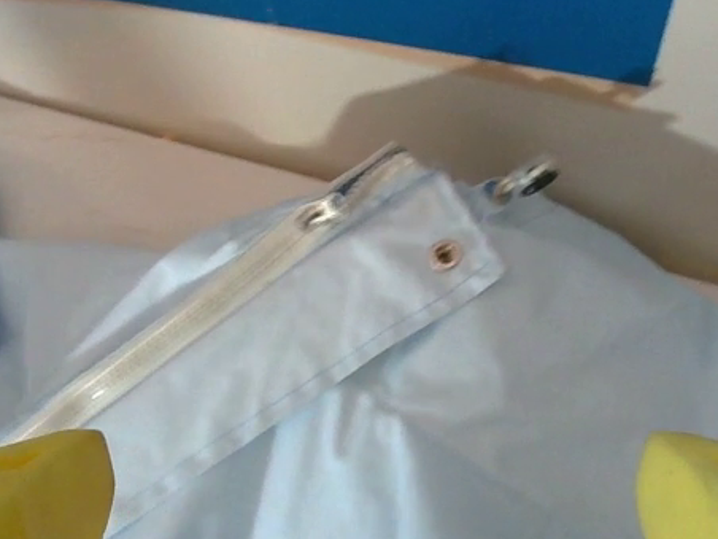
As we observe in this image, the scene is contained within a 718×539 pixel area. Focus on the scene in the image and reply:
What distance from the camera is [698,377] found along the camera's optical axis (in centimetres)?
23.1

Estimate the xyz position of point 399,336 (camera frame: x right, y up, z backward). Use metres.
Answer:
(0.015, -0.024, -0.230)

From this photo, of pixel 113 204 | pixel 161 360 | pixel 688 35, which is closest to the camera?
pixel 688 35

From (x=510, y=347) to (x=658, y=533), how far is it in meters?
0.137

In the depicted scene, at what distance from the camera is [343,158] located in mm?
369

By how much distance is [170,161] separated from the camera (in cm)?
43.0

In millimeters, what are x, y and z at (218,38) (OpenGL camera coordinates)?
(-71, 117, -310)

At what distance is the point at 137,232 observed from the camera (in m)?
0.409

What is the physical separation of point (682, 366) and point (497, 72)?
13.3 cm

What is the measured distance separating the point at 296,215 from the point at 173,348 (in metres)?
0.074

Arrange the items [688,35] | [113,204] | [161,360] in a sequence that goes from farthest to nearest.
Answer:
[113,204], [161,360], [688,35]

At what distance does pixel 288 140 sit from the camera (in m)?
0.380

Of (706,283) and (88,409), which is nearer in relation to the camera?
(88,409)

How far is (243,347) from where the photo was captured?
9.72 inches

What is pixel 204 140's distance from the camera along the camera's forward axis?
1.408 ft

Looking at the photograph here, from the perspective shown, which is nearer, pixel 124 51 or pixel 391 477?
pixel 391 477

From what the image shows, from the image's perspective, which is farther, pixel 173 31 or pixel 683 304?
pixel 173 31

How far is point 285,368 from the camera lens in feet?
0.792

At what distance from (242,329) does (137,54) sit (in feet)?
0.670

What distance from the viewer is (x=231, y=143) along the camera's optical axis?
16.33 inches

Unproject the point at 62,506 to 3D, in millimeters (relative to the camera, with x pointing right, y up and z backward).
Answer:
(-39, -31, -84)

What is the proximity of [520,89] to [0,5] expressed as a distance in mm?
319

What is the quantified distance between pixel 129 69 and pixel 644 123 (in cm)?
29.5
